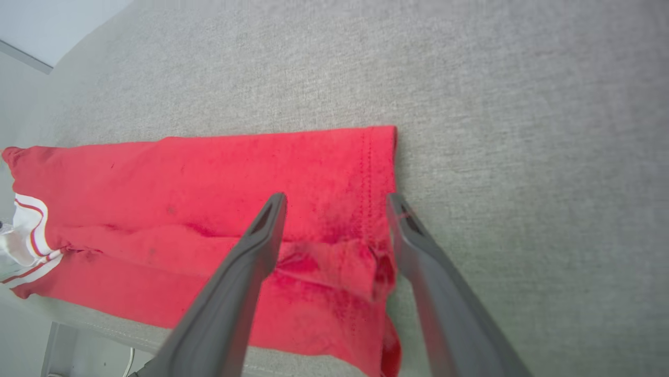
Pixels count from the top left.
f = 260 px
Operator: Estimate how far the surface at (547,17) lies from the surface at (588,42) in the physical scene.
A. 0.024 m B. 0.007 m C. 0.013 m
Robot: A
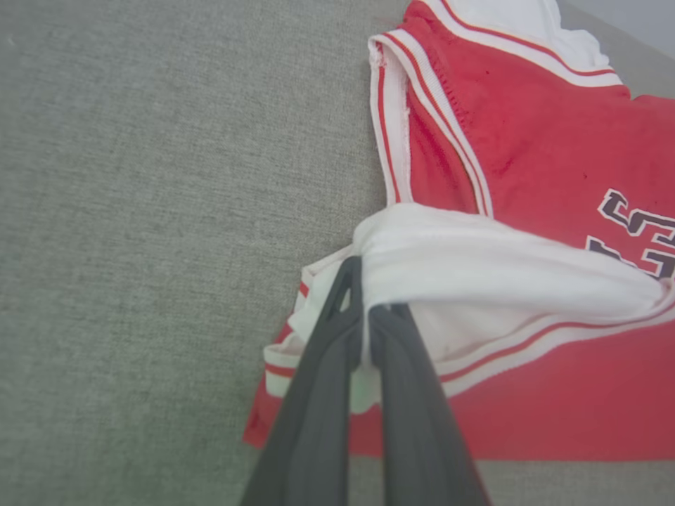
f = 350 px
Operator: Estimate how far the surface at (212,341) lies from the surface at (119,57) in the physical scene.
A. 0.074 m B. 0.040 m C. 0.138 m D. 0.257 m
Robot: C
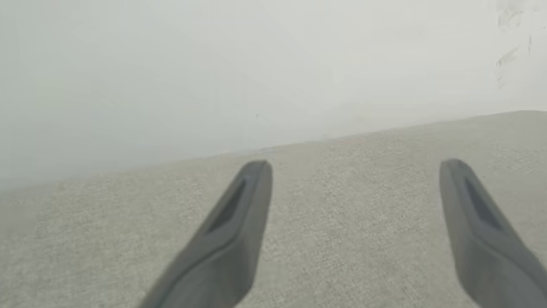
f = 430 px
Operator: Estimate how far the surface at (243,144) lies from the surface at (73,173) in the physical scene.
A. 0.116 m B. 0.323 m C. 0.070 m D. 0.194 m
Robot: D
